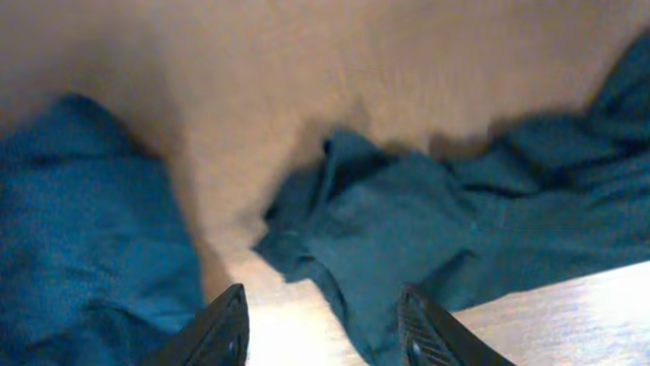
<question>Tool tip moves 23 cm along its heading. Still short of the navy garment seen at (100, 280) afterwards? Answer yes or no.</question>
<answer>No.</answer>
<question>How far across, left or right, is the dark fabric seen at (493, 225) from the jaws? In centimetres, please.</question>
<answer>Approximately 13.6 cm to the right.</answer>
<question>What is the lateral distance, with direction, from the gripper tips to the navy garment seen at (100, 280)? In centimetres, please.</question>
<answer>Looks like 22.0 cm to the left.</answer>
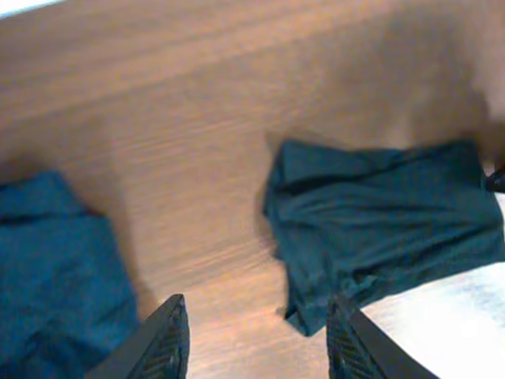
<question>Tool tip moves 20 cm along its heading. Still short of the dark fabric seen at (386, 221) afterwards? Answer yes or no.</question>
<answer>Yes.</answer>
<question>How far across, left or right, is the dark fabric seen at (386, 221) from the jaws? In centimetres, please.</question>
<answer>Approximately 16.0 cm to the right.</answer>
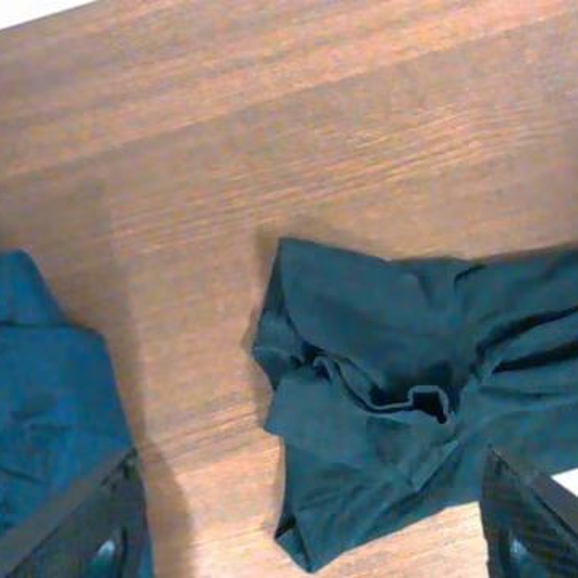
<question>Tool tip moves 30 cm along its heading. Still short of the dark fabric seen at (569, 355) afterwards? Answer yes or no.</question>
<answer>No.</answer>
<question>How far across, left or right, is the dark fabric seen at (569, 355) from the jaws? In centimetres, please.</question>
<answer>Approximately 19.0 cm to the right.</answer>
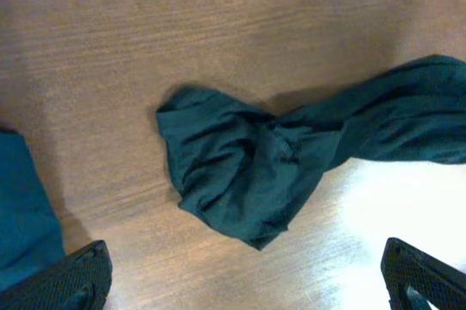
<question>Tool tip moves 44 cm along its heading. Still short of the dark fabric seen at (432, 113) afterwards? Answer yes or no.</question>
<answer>No.</answer>
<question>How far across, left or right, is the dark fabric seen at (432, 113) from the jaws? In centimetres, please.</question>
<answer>Approximately 24.9 cm to the right.</answer>
